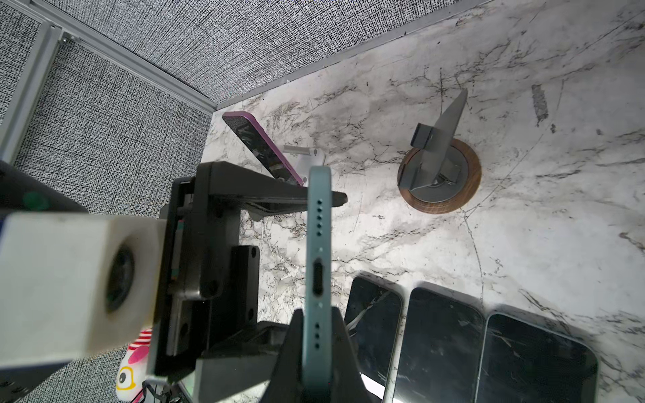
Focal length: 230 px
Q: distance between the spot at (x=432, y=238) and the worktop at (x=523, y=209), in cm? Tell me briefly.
About 9.0 cm apart.
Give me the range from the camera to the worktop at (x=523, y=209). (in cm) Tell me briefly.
Estimated at 22.9 cm.
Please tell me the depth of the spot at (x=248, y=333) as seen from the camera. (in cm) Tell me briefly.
Depth: 13.7 cm.
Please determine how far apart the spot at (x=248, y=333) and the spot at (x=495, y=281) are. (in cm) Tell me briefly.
It's about 24.5 cm.
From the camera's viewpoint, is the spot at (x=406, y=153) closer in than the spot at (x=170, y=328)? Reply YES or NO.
NO.
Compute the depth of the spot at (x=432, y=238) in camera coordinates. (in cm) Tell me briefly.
It's about 27.5 cm away.
